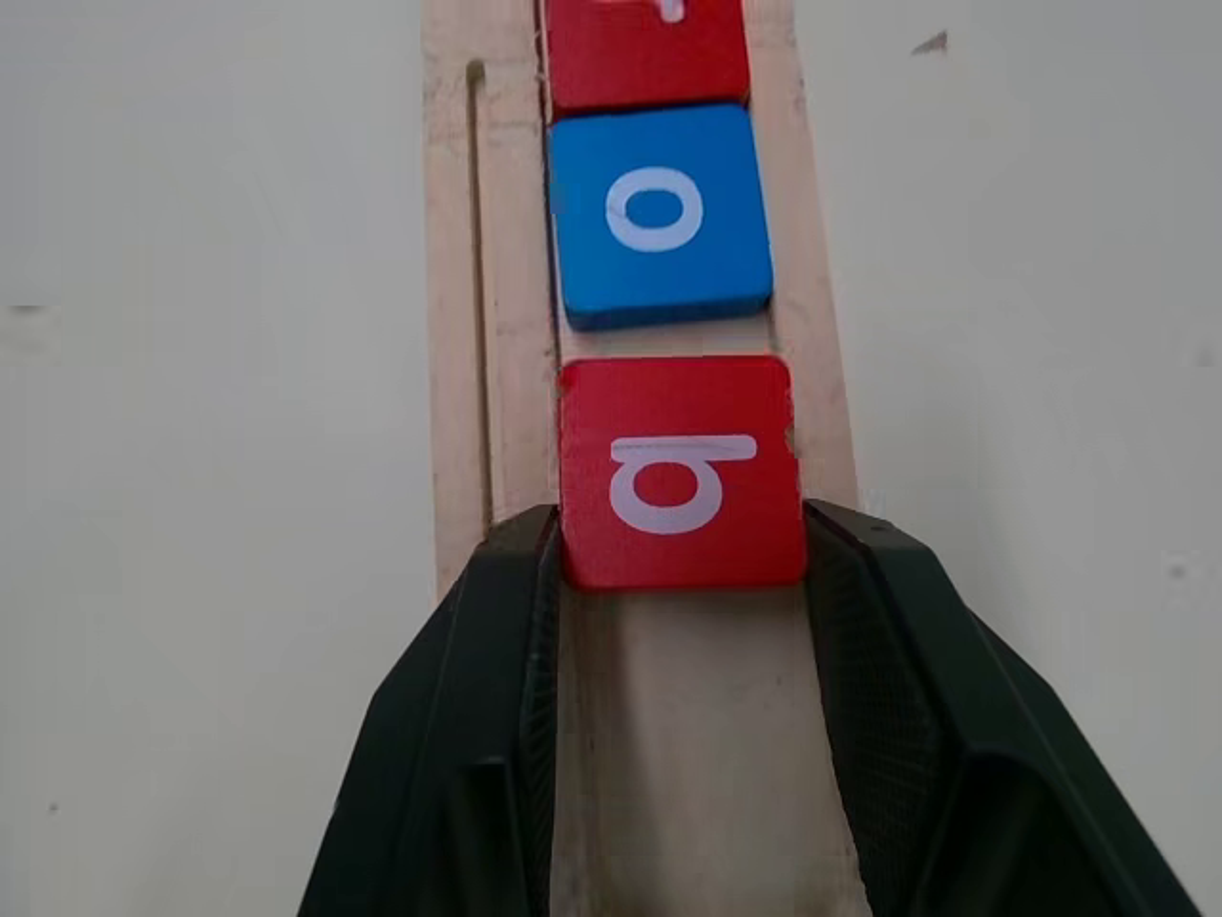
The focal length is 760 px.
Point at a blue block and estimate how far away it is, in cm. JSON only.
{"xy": [655, 190], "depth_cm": 11.0}
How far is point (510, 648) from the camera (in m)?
0.07
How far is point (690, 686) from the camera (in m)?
0.10
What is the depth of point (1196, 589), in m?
0.12
